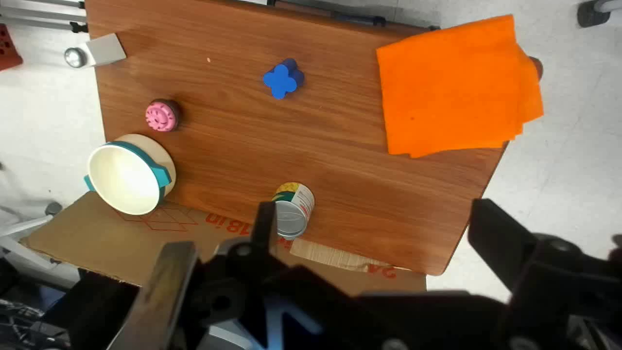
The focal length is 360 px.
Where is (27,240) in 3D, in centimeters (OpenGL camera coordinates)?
(-42.2, -9.7, -53.1)

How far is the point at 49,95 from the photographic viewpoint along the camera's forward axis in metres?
1.489

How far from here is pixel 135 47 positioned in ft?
1.656

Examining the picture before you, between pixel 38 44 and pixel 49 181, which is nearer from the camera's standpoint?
pixel 38 44

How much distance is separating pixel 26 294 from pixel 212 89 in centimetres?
225.2

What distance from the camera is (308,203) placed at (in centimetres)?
51.9

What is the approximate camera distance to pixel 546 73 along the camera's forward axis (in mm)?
975

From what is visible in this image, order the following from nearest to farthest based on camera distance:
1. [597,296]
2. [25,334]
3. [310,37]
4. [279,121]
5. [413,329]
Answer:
[413,329]
[597,296]
[310,37]
[279,121]
[25,334]

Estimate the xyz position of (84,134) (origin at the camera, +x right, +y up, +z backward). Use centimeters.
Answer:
(-98.3, 17.9, -155.0)

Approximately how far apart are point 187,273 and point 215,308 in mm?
21

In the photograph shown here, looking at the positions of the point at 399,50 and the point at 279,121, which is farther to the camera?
the point at 279,121

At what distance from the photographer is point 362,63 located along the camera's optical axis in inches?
17.11

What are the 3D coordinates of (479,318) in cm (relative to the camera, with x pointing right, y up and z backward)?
(4.2, -3.5, -8.8)

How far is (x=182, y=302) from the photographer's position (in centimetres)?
9.1

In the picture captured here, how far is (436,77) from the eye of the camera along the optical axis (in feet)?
1.347

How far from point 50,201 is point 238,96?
1.817 meters

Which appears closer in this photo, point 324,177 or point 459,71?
point 459,71

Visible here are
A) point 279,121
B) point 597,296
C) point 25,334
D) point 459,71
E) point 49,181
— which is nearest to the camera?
point 597,296

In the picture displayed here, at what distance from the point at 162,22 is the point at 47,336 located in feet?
5.803

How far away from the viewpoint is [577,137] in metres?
1.035

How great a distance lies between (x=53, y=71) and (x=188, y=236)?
1297 mm

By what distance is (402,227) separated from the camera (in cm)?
53.2

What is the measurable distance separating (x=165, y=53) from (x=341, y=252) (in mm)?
399
